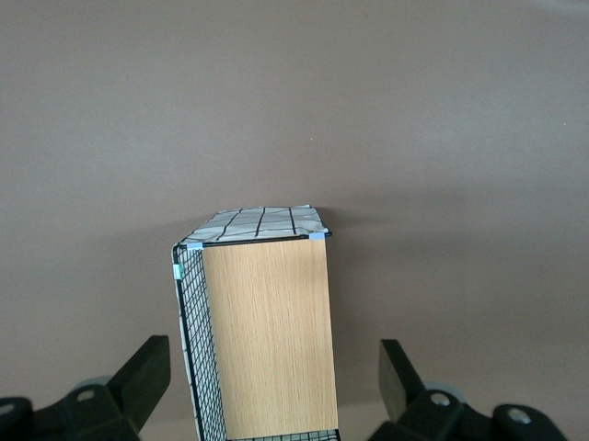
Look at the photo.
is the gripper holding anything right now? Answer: No, it looks empty.
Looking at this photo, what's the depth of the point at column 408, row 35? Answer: ~52.2 centimeters
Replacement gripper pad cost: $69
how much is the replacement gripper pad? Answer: The replacement gripper pad costs $69.
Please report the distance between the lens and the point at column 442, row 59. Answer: ~52.8 centimeters
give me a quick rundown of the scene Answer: A wire-mesh structure with a light wood-grain panel on its front and a white, dark-lined covering on top stands against a plain grey-beige background. Small light blue pieces are visible near its upper corners. Two black gripper fingers come in from the bottom left and bottom right.
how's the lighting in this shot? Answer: Dim and soft, with faint shadows.
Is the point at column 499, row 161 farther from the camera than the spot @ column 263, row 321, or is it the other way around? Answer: The point at column 499, row 161
